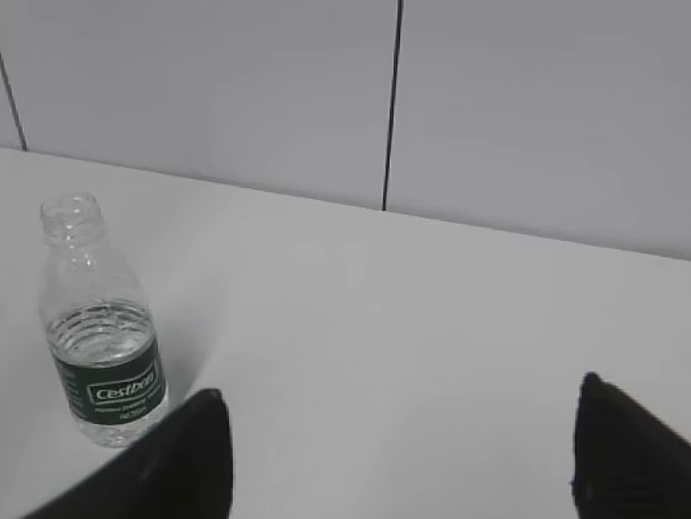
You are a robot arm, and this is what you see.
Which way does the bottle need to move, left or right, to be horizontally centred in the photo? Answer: Right.
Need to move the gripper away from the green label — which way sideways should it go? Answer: Right.
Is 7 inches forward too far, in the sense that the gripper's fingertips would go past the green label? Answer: No.
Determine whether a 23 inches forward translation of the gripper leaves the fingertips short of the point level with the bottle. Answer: No.
